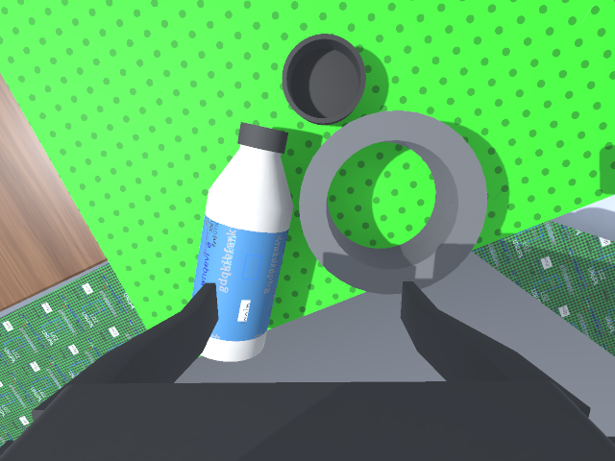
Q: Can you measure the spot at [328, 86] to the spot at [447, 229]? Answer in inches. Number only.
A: 4.7
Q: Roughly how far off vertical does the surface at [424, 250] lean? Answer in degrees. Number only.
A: 0
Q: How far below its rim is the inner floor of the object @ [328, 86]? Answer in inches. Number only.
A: 0.8
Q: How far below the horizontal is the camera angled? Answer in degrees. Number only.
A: 77
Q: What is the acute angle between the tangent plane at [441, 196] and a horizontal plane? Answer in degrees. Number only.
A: 90
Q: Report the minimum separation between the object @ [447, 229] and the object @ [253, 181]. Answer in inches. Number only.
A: 0.2
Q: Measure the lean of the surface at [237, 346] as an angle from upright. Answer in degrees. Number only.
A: 62
